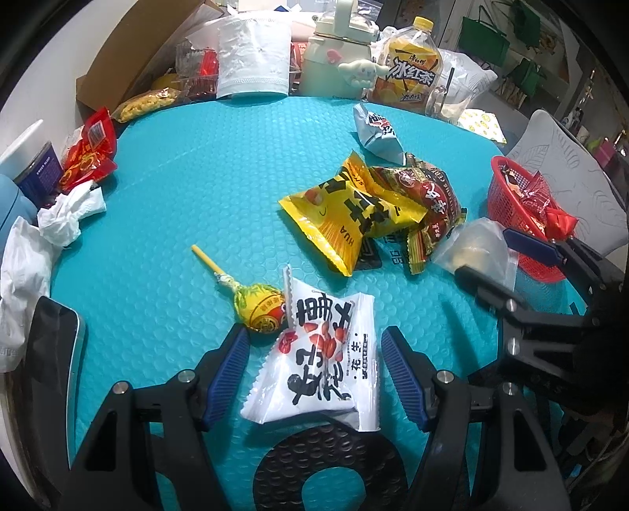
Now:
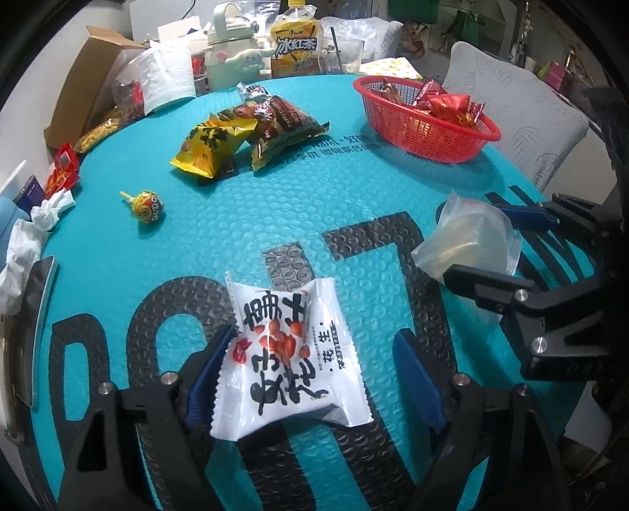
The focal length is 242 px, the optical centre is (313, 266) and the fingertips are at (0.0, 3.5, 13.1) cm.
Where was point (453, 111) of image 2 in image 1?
[561, 234]
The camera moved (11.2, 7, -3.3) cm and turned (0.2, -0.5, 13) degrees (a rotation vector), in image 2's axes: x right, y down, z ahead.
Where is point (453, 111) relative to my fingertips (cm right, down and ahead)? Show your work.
Same point in image 1: (561, 234)
Lens distortion: too large to triangulate
Estimated depth ≈ 18.7 cm
Right of the camera ≈ 15.0 cm
Down from the camera ≈ -16.6 cm
Offset = (right, down, depth) - fingertips = (15.0, -16.6, 18.7) - (0.0, 3.5, 13.1) = (15.0, -20.1, 5.6) cm
Between the fingers? no
